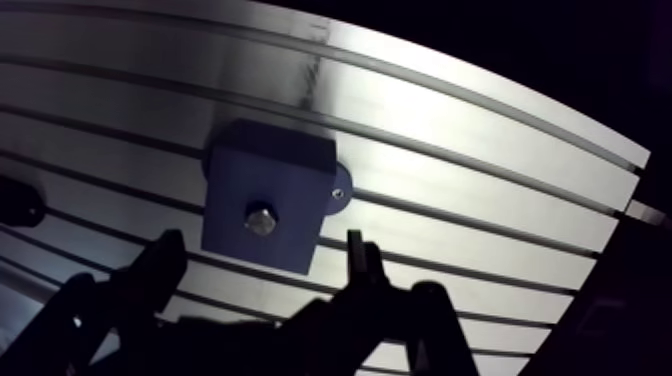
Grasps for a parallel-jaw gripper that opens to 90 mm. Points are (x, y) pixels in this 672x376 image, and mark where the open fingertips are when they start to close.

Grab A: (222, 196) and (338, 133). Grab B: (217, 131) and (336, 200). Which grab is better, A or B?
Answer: B

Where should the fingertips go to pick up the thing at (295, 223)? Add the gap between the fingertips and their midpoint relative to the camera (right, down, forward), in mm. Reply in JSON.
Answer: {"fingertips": [[204, 182], [333, 214]], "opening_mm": 90, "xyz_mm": [-42, 0, 254]}

